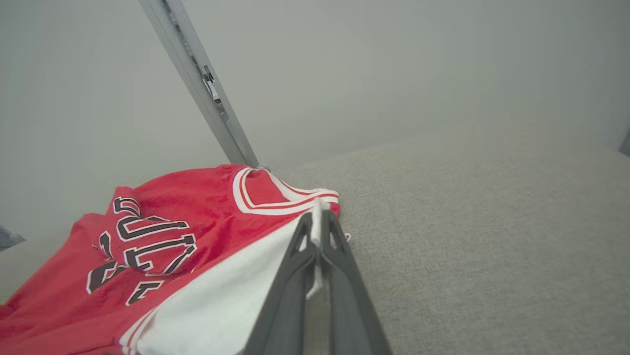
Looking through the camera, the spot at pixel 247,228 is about 9.2 inches away.
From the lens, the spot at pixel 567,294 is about 5.2 inches away.
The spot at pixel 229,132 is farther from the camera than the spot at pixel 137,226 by 15.5 inches.
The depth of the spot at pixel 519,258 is 6.2 inches.
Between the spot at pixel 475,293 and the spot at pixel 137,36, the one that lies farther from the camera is the spot at pixel 137,36.
